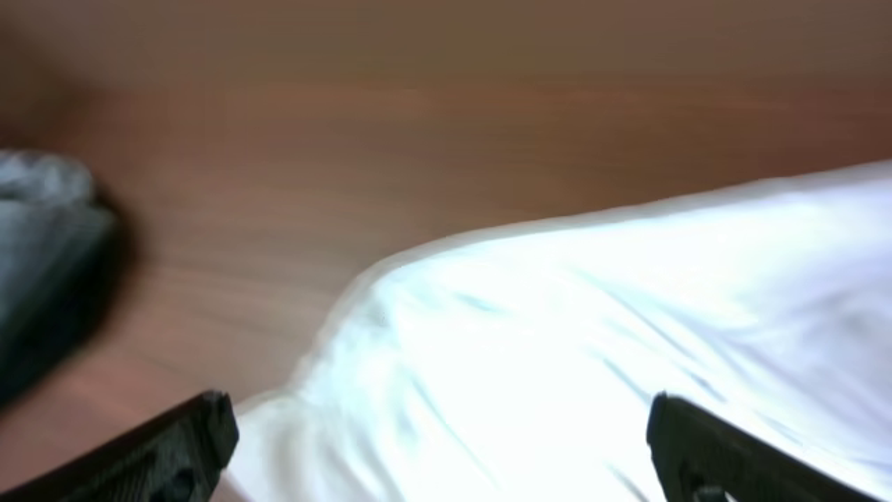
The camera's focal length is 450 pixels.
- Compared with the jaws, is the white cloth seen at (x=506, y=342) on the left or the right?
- right
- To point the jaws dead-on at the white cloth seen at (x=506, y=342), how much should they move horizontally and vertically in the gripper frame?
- 4.1 cm right; 10.8 cm down
